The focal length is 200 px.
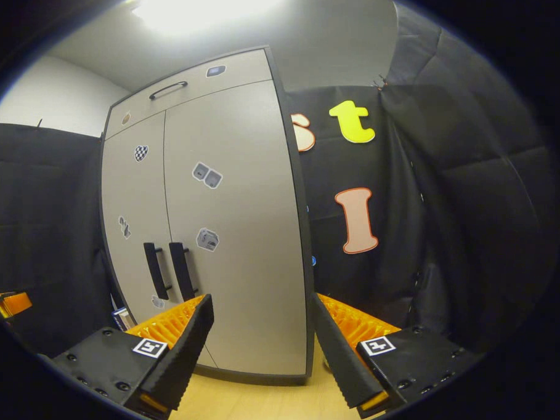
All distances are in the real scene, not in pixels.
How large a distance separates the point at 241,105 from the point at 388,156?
2.452 ft

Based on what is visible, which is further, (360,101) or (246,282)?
(360,101)

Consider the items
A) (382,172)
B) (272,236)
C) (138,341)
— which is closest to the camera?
(138,341)

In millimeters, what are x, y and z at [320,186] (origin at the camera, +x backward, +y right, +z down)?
(-873, 181, -121)

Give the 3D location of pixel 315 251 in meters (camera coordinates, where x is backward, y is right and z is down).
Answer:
(-0.863, 0.160, 0.211)

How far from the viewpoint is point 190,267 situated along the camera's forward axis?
1.160 ft

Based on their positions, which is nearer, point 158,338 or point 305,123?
point 158,338

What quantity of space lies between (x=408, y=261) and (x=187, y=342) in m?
0.943

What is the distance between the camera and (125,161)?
14.93 inches

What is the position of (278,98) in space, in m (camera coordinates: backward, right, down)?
(-0.315, 0.002, -0.236)

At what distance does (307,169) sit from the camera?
88.2 cm

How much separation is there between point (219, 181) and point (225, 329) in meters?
0.360

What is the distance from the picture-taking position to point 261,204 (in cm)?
32.9

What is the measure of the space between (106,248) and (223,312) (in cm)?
42.3

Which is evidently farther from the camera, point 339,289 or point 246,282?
point 339,289

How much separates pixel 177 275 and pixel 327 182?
739 mm

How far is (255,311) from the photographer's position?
33.9 centimetres

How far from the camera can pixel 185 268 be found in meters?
0.325

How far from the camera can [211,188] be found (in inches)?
13.40

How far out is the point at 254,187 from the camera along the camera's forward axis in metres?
0.329

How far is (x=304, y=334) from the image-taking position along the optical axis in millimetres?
330

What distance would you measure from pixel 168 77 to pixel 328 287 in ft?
3.599

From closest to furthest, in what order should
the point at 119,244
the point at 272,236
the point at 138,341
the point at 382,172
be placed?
the point at 138,341
the point at 272,236
the point at 119,244
the point at 382,172
